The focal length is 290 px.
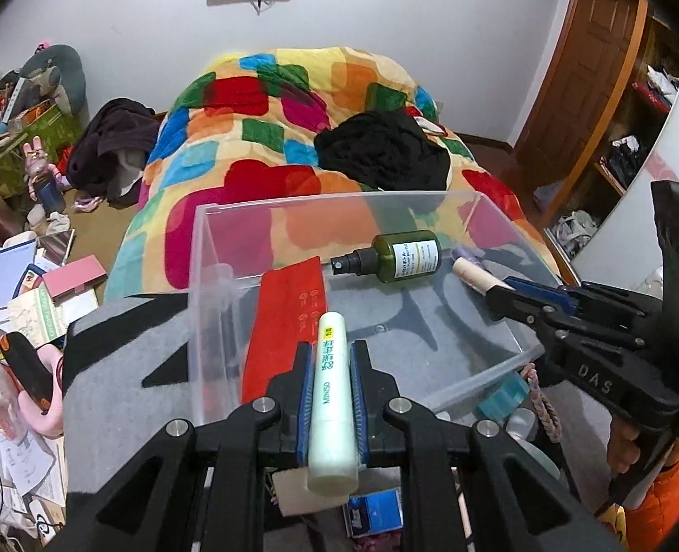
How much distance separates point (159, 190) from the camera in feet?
1.42

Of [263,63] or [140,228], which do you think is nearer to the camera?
[140,228]

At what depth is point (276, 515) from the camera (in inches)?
4.76

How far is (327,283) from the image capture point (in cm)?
24.5

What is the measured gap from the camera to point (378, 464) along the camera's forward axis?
64 millimetres

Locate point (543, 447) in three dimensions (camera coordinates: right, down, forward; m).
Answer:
(0.167, 0.139, 0.156)

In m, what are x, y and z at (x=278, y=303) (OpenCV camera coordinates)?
(-0.045, 0.020, 0.207)

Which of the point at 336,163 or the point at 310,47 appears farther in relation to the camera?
the point at 310,47

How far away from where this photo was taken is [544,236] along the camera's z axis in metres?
1.28

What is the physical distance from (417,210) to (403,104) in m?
0.69

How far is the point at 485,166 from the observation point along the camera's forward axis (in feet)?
5.83

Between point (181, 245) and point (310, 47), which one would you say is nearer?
point (181, 245)

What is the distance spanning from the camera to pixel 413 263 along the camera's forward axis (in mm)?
229

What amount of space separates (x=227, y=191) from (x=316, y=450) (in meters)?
0.39

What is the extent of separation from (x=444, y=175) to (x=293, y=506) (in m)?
0.65

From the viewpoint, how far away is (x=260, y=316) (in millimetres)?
200

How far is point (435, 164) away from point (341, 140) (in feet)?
0.73
